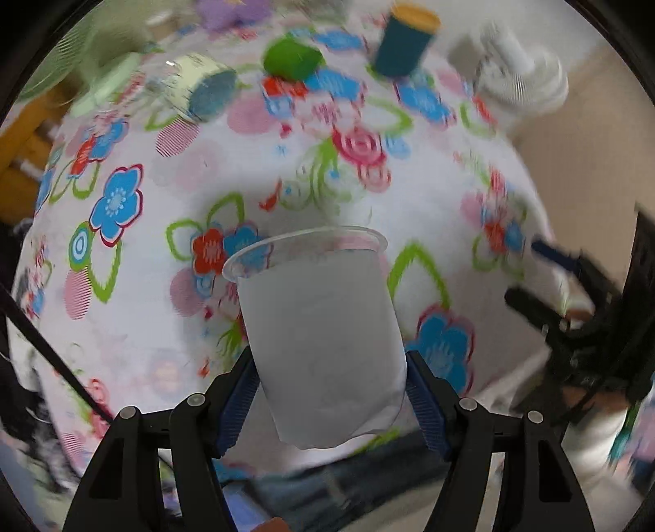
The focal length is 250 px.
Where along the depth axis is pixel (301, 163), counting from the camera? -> 7.9 inches.
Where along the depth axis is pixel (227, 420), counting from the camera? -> 2.7 inches.
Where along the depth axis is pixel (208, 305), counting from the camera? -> 7.1 inches.
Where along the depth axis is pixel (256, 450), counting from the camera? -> 6.6 inches.
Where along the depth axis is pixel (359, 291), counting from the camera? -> 3.7 inches.
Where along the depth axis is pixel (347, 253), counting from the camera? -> 3.8 inches.
